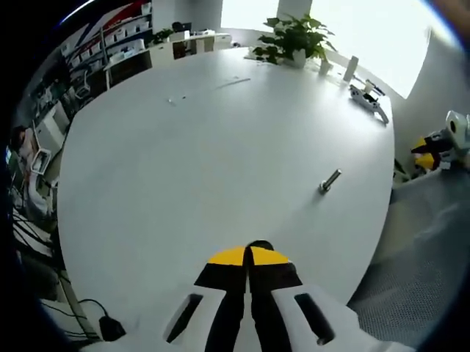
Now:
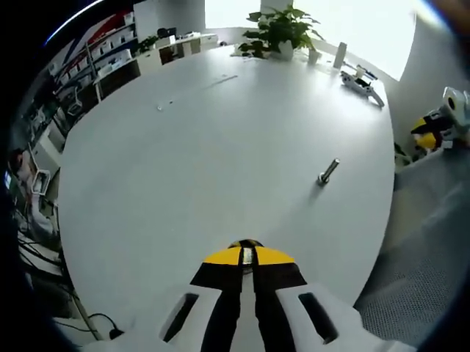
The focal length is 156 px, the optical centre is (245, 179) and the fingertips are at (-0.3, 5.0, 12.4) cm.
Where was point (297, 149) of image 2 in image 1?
[302, 157]
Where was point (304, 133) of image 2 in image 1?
[310, 141]
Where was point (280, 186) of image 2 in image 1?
[284, 191]
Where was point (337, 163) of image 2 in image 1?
[339, 173]
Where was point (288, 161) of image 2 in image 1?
[293, 167]
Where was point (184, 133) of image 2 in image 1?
[194, 129]
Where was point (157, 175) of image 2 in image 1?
[164, 169]
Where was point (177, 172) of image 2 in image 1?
[185, 168]
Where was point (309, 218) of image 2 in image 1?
[309, 223]
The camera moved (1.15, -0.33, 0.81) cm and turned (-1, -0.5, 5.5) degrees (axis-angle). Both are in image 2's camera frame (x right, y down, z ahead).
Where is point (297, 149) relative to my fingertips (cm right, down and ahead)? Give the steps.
Match in image 1: (302, 157)
Lens distortion: small
Without the rotation = (302, 157) rotated by (1, 0.5, -5.5) degrees = (301, 149)
Disparity in x = 301 - 297 = 4 px, too small to triangulate
Depth ~ 27.7 cm
Right of the camera ~ 9.6 cm
Down from the camera ~ -5.5 cm
From the fingertips = (right, down, depth) - fingertips = (9.6, -5.5, 27.7) - (-0.3, 5.0, 12.4) = (9.9, -10.5, 15.3) cm
Between the fingers? no
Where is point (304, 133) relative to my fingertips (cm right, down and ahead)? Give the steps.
Match in image 1: (310, 141)
Lens distortion: small
Without the rotation = (310, 141) rotated by (1, 0.5, -5.5) degrees = (308, 132)
Disparity in x = 308 - 304 = 4 px, too small to triangulate
Depth ~ 30.4 cm
Right of the camera ~ 12.5 cm
Down from the camera ~ -9.8 cm
From the fingertips = (right, down, depth) - fingertips = (12.5, -9.8, 30.4) - (-0.3, 5.0, 12.4) = (12.8, -14.8, 18.0) cm
Between the fingers? no
